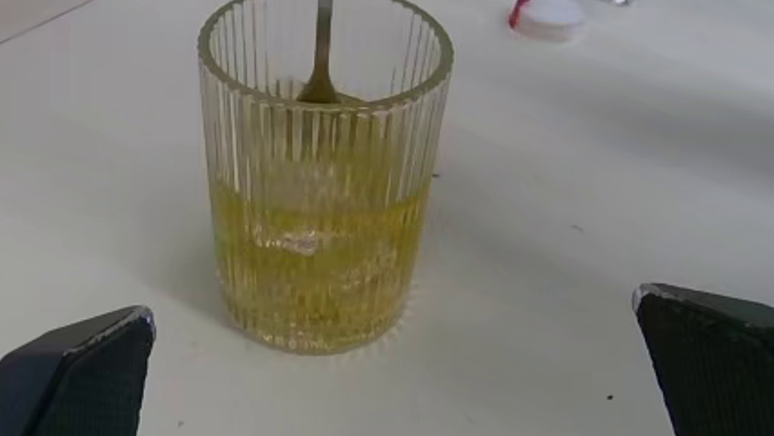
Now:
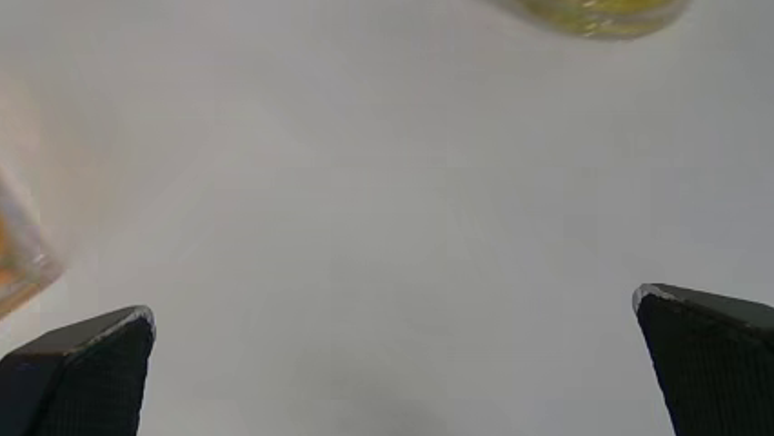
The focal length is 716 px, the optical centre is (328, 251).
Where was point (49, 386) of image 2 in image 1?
on the gripper
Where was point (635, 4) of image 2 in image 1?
[339, 323]
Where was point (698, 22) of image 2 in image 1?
[414, 328]
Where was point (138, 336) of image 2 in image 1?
on the gripper
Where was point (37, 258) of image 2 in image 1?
out of view
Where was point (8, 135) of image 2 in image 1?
out of view
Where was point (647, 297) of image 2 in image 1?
on the gripper
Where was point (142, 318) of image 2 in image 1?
on the gripper
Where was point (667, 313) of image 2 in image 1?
on the gripper
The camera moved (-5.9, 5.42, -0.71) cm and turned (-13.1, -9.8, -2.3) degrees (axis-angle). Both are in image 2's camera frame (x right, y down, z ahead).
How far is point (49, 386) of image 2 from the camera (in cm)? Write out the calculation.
Match in image 1: it moves with the camera, so can't triangulate
Depth ≈ 6.9 cm
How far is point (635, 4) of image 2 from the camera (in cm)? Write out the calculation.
Match in image 1: (339, 323)
Lens distortion: small
Without the rotation = (339, 323) rotated by (13.1, 9.8, 2.3) degrees = (464, 161)
Disparity in x = 464 − 635 = -171 px
Pixels from centre = 464 − 328 = 136 px
Depth = (focal length × move right − pixels from centre × move ahead) ÷ disparity = (716 × (-5.9) − 136 × (-0.71)) ÷ (-171) = (-4224.4 − (-96.56)) ÷ (-171) = -4127.84 ÷ (-171) = 24.1 cm
